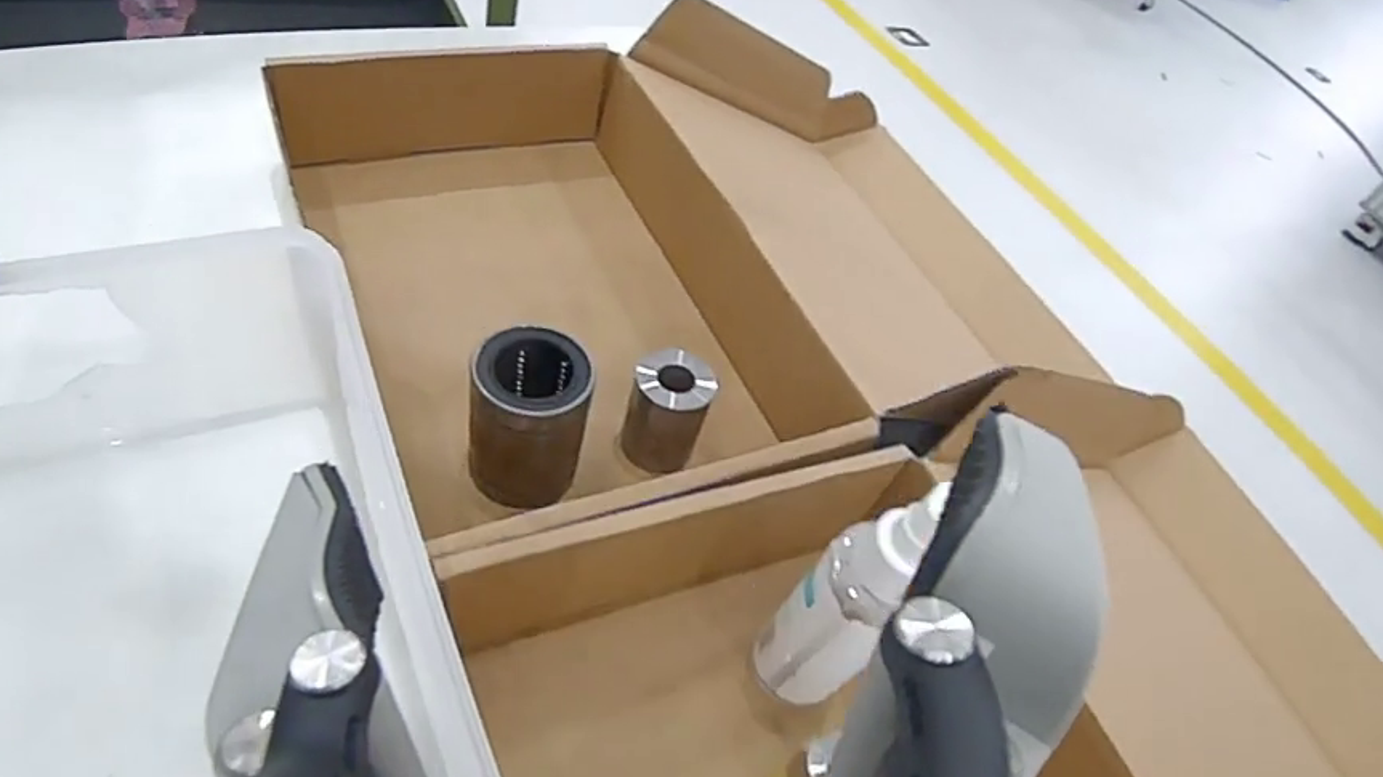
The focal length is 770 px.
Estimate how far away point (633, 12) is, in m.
2.011
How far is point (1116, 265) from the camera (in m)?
1.807
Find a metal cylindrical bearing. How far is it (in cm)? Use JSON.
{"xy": [531, 378], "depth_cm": 33.7}
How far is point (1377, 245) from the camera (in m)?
2.306
